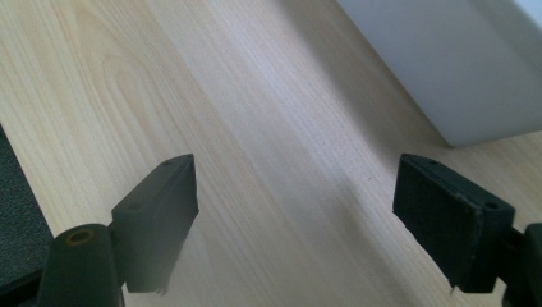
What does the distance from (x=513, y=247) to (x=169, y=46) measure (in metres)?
0.171

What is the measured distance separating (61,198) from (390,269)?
17.5 centimetres

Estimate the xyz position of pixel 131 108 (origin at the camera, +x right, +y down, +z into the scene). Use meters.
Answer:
(-0.078, -0.025, 0.155)

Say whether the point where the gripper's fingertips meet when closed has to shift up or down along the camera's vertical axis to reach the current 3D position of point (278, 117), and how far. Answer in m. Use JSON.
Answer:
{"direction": "up", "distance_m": 0.026}

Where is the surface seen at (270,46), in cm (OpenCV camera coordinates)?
(0.0, -6.0, 15.6)

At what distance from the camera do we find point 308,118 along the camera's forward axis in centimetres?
14.8

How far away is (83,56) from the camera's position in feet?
0.534

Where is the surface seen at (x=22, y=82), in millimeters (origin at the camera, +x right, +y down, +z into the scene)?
(-147, -42, 163)

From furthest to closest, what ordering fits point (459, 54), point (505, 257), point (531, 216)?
1. point (531, 216)
2. point (459, 54)
3. point (505, 257)

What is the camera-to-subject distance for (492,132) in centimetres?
10.7

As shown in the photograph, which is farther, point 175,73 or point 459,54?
point 175,73

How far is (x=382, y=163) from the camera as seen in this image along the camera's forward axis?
0.467 feet

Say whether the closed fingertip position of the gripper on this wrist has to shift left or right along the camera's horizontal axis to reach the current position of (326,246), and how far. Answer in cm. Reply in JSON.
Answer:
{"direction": "right", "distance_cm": 1.9}

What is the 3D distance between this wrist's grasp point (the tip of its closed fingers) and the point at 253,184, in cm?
3.8

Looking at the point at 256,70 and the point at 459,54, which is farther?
the point at 256,70

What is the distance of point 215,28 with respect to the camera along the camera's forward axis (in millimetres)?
160

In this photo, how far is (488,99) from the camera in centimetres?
9.9

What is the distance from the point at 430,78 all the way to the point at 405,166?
0.055 meters

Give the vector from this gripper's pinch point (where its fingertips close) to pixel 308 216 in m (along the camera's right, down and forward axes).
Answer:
(0.010, 0.025, 0.028)

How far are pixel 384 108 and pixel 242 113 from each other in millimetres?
76

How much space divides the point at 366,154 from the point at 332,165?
1.8 cm

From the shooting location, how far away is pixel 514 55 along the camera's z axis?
0.080 metres

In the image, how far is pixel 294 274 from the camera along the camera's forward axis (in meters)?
0.136

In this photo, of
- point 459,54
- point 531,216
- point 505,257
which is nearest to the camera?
point 505,257

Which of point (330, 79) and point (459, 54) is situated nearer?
point (459, 54)

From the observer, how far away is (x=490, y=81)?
0.309ft

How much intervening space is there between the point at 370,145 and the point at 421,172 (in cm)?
6.2
